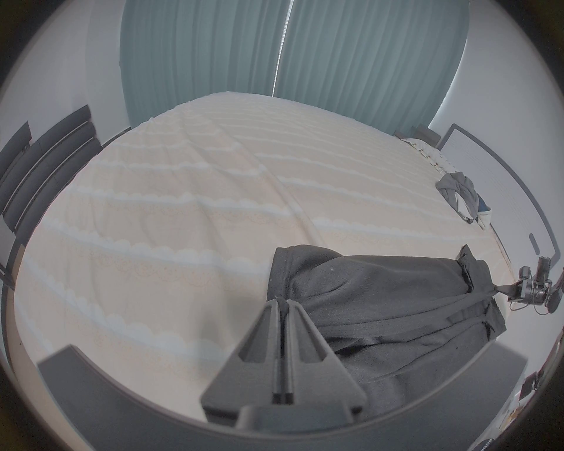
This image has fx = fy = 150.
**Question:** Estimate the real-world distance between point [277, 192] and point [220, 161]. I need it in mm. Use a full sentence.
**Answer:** The actual distance between point [277, 192] and point [220, 161] is close to 120 mm.

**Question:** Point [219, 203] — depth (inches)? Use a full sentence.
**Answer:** The estimated depth of point [219, 203] from the camera is 7.0 in.

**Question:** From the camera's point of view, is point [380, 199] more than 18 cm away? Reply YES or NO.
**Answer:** YES

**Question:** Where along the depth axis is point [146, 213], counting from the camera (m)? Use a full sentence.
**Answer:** Seen from the camera, point [146, 213] lies at a depth of 0.150 m.

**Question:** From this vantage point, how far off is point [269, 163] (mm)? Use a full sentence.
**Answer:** Seen from the camera, point [269, 163] lies at a depth of 255 mm.

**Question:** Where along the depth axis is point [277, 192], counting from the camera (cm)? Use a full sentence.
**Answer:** Measured from the camera, point [277, 192] is 20.8 cm away.

